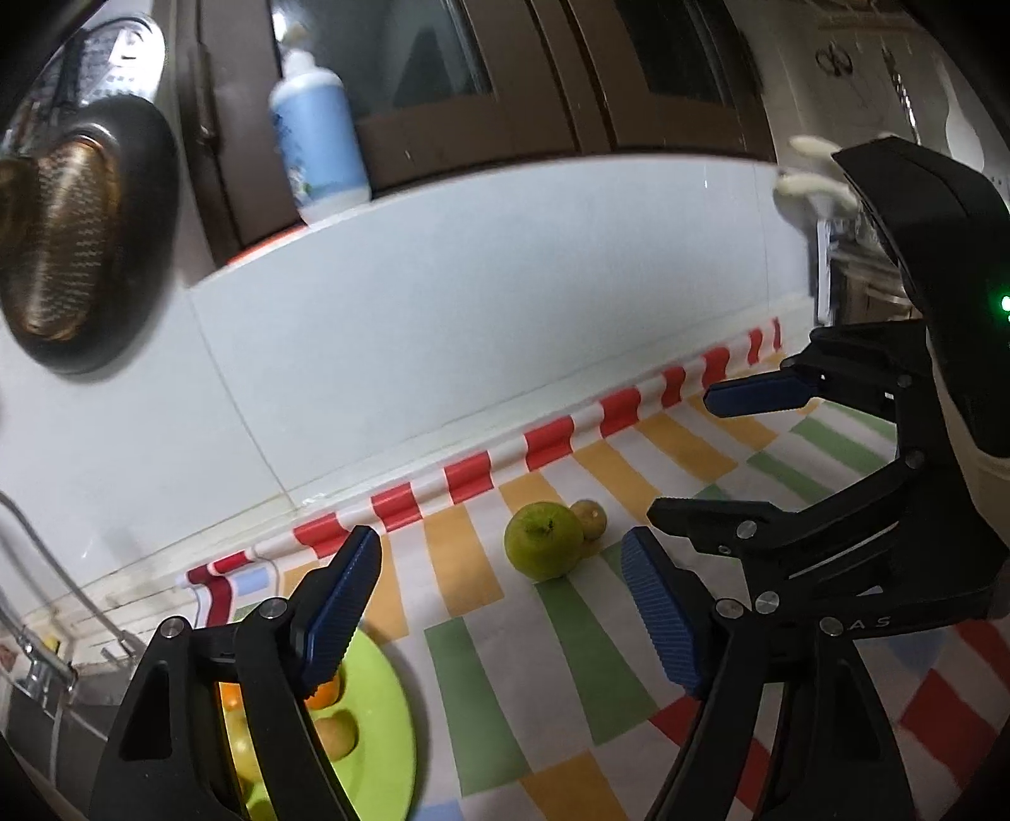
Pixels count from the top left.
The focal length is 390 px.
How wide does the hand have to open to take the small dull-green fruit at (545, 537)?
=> 4.7 centimeters
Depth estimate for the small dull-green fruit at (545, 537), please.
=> 21.9 centimeters
